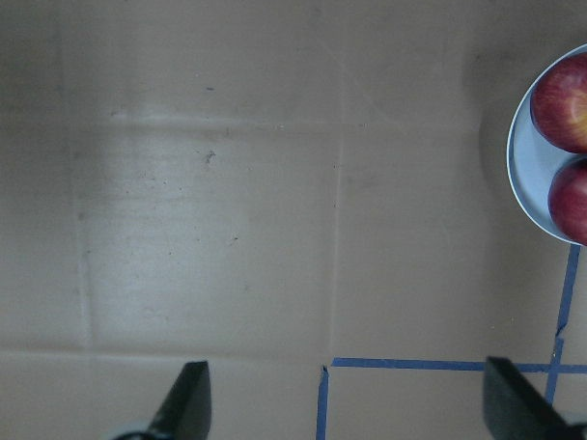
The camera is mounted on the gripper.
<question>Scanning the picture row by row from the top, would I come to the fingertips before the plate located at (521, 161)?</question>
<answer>no</answer>
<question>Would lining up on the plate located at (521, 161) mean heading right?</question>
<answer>yes</answer>
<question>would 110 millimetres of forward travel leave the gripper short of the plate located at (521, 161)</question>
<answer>yes</answer>
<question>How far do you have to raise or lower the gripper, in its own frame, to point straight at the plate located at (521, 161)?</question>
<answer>72 millimetres up</answer>
